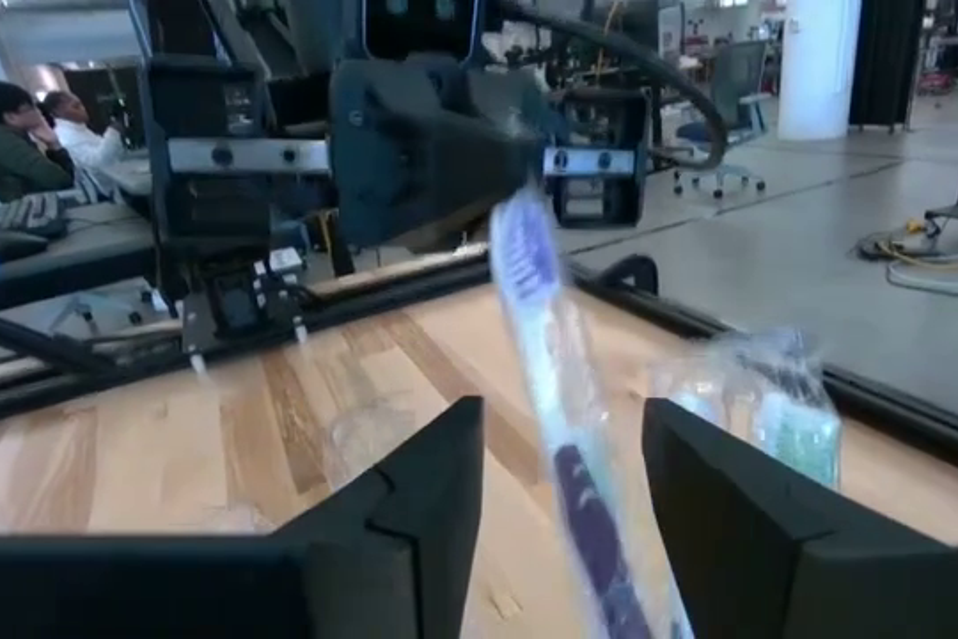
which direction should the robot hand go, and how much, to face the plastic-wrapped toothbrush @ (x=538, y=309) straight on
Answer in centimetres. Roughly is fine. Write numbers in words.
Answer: left by zero centimetres, then up by one centimetre
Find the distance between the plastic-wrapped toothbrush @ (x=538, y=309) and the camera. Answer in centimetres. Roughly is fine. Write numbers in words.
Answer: thirteen centimetres
